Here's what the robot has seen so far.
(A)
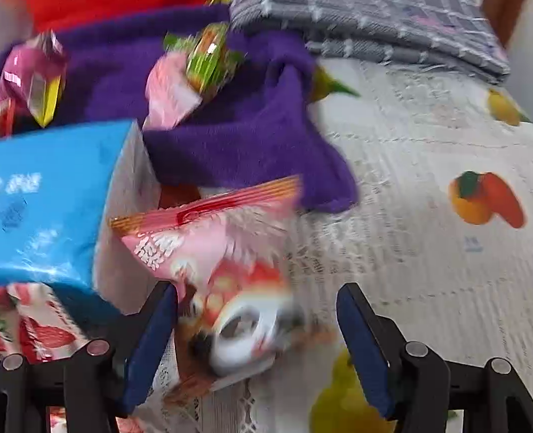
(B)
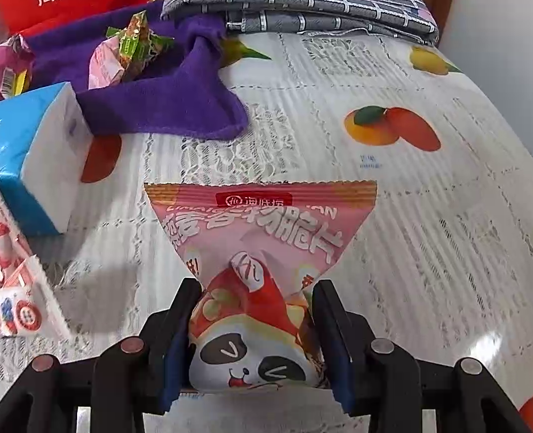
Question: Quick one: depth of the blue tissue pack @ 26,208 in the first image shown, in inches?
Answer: It's about 4.0 inches away.

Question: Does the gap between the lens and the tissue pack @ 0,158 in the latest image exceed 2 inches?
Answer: yes

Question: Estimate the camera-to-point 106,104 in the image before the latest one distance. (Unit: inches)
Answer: I'd estimate 8.7 inches.

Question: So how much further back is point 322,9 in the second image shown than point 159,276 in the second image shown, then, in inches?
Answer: Approximately 5.0 inches.

